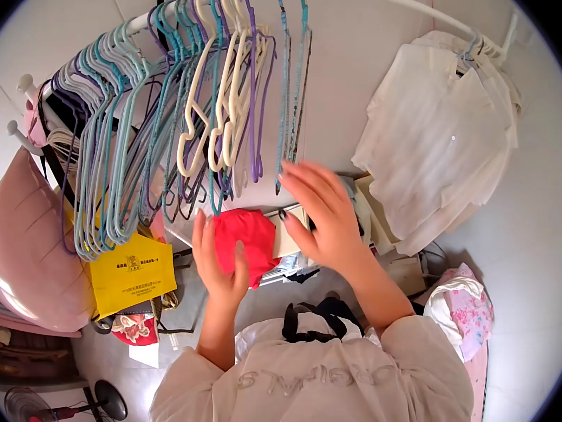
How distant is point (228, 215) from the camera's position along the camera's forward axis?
40.64 inches

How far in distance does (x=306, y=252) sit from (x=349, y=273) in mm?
77

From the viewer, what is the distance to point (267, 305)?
127.9cm

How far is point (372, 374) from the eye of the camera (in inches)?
7.15

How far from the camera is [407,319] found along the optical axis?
0.849 ft

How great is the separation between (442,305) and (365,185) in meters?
0.737

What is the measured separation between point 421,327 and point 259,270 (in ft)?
2.622

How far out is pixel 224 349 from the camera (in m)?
0.289

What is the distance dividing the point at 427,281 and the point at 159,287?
4.566 feet

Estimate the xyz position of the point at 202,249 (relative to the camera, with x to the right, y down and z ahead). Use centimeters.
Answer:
(-8.9, 4.4, 23.2)

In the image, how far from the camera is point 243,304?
124.4cm

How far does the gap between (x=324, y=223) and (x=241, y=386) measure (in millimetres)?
204

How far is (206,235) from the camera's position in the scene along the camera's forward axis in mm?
228

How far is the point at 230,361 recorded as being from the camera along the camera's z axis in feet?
0.993

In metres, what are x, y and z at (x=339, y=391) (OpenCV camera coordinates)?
(0.066, 0.187, 0.161)

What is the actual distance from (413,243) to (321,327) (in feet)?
1.821

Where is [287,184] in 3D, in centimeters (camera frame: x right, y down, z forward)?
(0.7, -2.5, 20.1)

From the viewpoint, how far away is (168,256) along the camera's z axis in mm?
443
